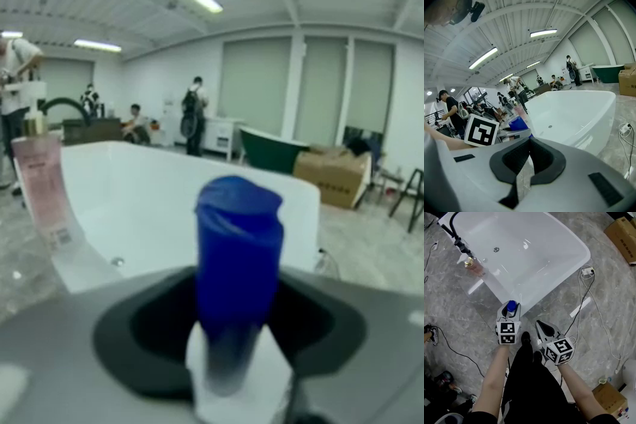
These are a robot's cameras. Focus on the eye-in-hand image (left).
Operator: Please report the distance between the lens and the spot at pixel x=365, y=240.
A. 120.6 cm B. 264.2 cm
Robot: A
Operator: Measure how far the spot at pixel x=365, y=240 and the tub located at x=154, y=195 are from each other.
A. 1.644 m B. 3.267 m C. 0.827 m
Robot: A
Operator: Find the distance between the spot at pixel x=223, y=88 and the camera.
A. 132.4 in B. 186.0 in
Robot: A
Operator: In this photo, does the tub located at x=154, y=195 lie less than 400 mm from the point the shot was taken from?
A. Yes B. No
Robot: B
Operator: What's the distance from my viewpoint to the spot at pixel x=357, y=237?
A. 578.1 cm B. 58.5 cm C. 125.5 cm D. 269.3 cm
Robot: C
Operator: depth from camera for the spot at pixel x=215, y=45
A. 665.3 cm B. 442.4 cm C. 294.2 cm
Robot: C
